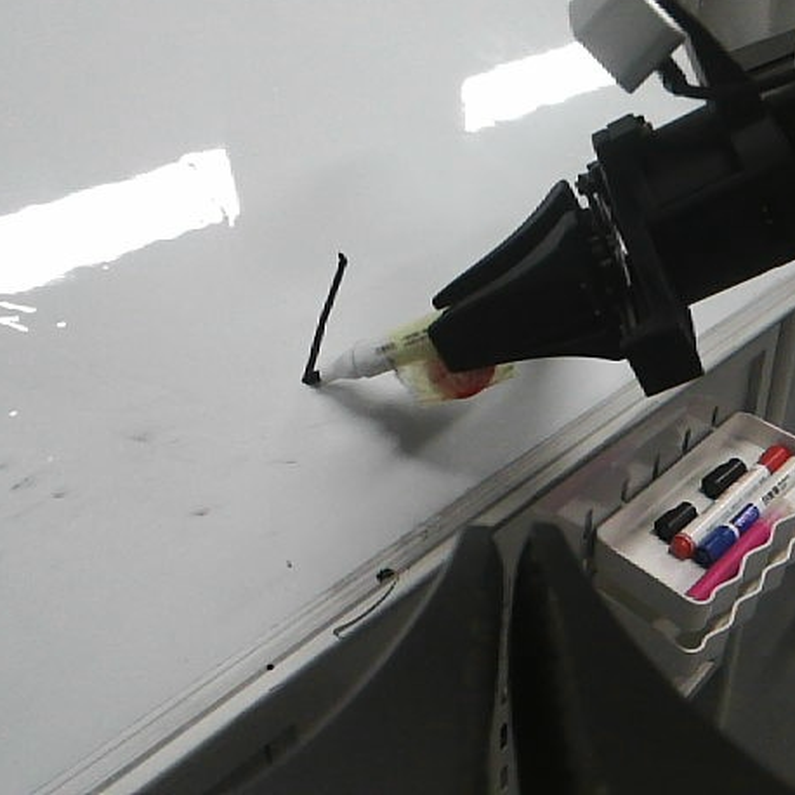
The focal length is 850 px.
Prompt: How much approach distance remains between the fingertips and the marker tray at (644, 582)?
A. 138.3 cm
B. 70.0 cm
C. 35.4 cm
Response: C. 35.4 cm

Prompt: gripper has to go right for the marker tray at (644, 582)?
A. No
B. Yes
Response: B. Yes

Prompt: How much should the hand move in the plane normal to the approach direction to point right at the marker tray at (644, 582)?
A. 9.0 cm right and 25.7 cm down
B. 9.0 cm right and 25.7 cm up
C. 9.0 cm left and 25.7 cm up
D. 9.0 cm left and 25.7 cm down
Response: A. 9.0 cm right and 25.7 cm down

